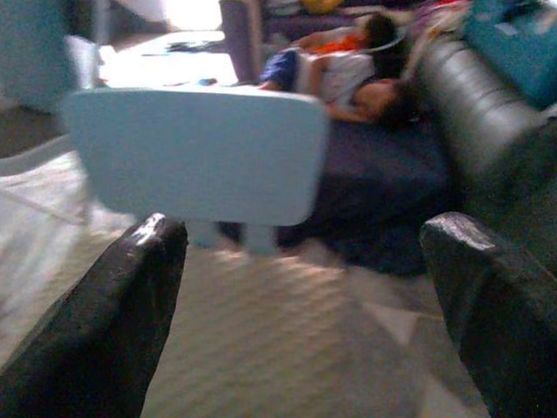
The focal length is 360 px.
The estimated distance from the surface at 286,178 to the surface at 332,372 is 25 cm.
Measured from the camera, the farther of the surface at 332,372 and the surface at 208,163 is the surface at 208,163.
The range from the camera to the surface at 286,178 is 48 cm.
